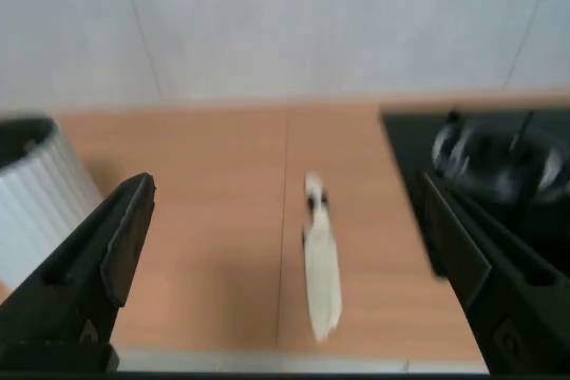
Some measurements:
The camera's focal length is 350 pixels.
**open gripper how much for the knife, in metres? Round it. Format: JSON**
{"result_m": 0.04}

**For this image, determine the depth of the holder. Use metres. Round it. Format: JSON**
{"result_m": 0.33}

**How far back from the lens is the knife, in metres? Round it. Format: JSON**
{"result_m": 0.45}

